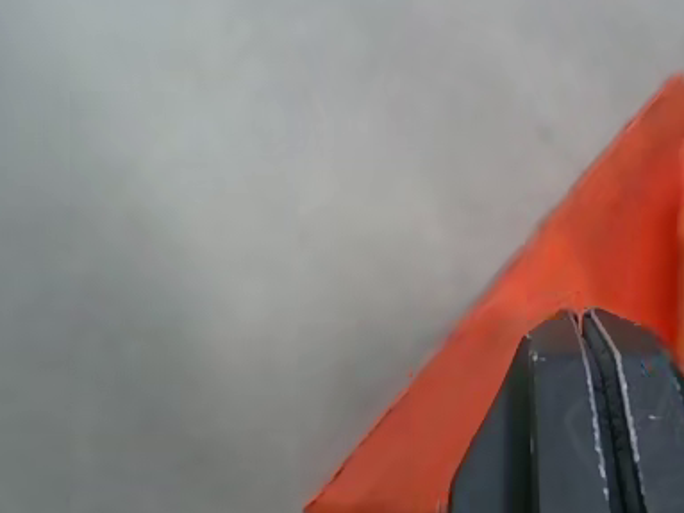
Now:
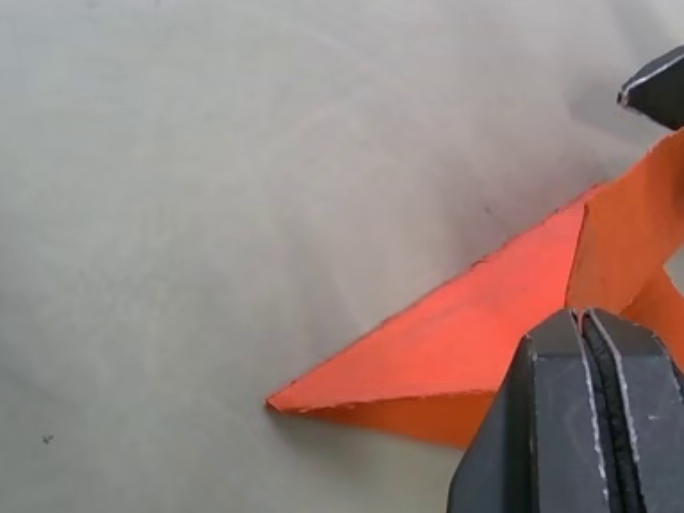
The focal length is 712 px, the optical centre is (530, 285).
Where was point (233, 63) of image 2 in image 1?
[155, 4]
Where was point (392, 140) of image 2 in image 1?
[400, 85]
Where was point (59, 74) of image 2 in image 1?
out of view
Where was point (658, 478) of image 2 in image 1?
on the gripper
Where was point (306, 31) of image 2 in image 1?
out of view
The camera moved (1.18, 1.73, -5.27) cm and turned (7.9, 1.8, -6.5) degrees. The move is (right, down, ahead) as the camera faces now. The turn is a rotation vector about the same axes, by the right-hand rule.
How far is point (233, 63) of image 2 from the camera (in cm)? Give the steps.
In image 1: (155, 4)
Lens distortion: small
Without the rotation = (155, 4) rotated by (-7.9, -1.8, 6.5) degrees = (173, 69)
Disparity in x = 173 − 233 = -60 px
Pixels from centre = 173 − 530 = -357 px
Depth = (focal length × move right − pixels from centre × move ahead) / disparity = (712 × 1.18 − (-357) × (-5.27)) / (-60) = (840.16 − 1881.39) / (-60) = -1041.23 / (-60) = 17.4 cm
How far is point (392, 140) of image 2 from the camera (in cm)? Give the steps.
In image 1: (400, 85)
Lens distortion: small
Without the rotation = (400, 85) rotated by (-7.9, -1.8, 6.5) degrees = (398, 172)
Disparity in y = 172 − 140 = 32 px
Pixels from centre = 172 − 285 = -113 px
Depth = (focal length × move down − pixels from centre × move ahead) / disparity = (712 × 1.73 − (-113) × (-5.27)) / 32 = (1231.76 − 595.51) / 32 = 636.25 / 32 = 19.9 cm
